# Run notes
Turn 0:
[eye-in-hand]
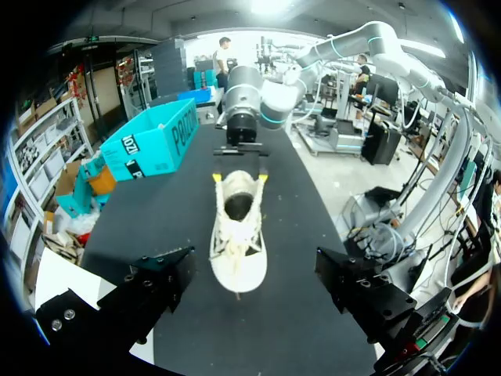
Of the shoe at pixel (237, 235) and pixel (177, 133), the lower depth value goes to the shoe at pixel (237, 235).
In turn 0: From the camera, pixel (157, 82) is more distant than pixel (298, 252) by 89.9 centimetres.
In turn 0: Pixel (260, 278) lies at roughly 24.4 centimetres from the camera.
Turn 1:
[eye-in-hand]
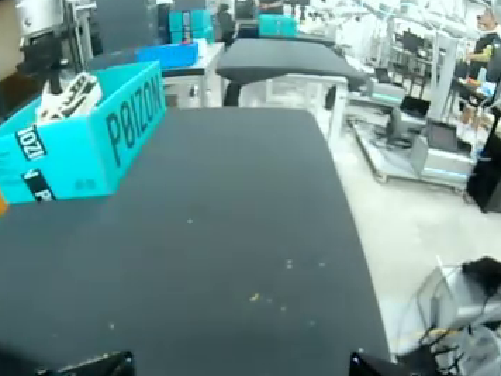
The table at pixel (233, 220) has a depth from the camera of 43.8 centimetres.
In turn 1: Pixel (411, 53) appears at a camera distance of 293.1 centimetres.
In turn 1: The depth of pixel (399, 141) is 217.3 centimetres.
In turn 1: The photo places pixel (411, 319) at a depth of 95.1 centimetres.
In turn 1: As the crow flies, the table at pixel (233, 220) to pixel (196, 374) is 23.3 centimetres.
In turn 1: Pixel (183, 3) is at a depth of 161.7 centimetres.
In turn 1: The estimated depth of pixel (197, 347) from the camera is 27.5 centimetres.
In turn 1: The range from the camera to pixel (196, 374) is 25.0 centimetres.
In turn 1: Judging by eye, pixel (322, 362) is 26.1 centimetres from the camera.
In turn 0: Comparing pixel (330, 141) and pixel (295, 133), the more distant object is pixel (295, 133).
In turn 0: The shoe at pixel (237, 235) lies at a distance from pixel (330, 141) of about 211.5 centimetres.
